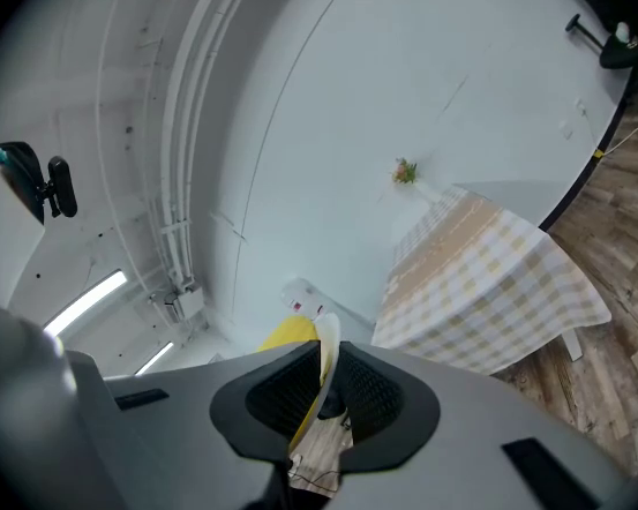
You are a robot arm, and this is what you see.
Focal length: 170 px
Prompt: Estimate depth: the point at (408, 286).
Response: 2.1 feet

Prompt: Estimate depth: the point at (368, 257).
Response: 4.8 feet

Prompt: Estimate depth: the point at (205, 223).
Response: 7.9 feet

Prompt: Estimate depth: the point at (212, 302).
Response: 13.5 feet

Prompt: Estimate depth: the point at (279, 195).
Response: 5.2 feet

